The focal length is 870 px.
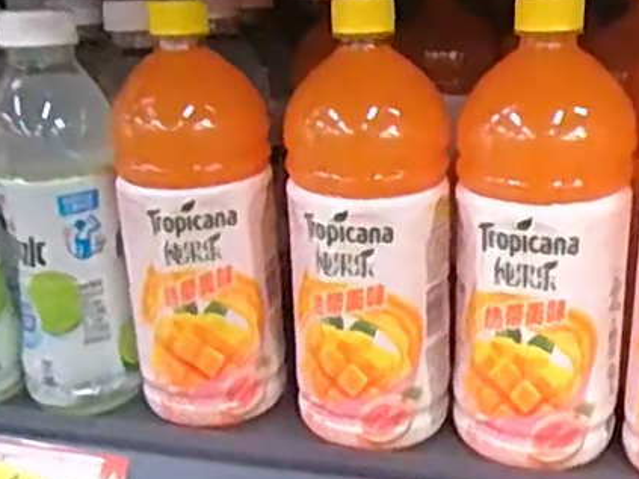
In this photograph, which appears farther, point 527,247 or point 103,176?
point 103,176

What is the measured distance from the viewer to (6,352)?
52.3 centimetres

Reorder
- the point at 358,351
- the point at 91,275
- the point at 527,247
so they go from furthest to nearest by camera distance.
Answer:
the point at 91,275
the point at 358,351
the point at 527,247

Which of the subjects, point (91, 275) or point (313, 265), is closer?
point (313, 265)

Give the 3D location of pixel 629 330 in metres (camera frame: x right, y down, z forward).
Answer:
(0.152, 0.045, 0.427)

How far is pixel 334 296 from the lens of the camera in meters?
0.43

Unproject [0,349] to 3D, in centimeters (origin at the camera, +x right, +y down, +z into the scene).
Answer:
(-18.9, 6.6, 52.1)

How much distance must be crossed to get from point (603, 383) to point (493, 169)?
0.394 ft

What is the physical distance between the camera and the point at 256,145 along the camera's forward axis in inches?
18.81

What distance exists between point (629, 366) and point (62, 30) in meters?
0.34

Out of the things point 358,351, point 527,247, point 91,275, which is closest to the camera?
point 527,247

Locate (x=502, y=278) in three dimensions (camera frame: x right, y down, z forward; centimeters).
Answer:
(8.5, 1.8, 40.6)

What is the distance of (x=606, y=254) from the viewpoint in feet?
1.33

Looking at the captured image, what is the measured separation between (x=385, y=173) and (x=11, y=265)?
227 mm

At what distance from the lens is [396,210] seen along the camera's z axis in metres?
0.41

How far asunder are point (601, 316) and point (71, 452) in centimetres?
29.2

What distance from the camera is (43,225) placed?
0.46 metres

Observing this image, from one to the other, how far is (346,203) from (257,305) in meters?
0.09

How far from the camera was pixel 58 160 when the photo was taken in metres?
0.47

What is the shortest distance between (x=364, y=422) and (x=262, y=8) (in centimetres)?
31.2

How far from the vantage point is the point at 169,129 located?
0.44 meters

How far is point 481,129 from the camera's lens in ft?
1.33

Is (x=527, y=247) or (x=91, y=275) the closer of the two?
(x=527, y=247)
